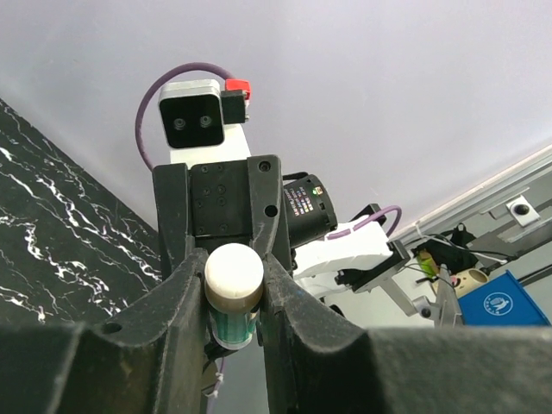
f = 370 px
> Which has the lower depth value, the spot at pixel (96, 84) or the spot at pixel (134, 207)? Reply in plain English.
It's the spot at pixel (96, 84).
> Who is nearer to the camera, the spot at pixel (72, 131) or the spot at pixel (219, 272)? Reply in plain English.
The nearer one is the spot at pixel (219, 272).
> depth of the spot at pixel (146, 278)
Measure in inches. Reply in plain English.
Looks like 28.2 inches.
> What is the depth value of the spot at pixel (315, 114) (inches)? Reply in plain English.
Around 28.8 inches.
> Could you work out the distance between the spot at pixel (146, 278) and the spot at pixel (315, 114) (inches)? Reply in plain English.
I'd say 18.1 inches.
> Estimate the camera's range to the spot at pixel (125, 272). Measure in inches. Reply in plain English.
Roughly 26.8 inches.
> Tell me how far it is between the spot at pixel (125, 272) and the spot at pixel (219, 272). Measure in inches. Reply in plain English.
About 25.2 inches.
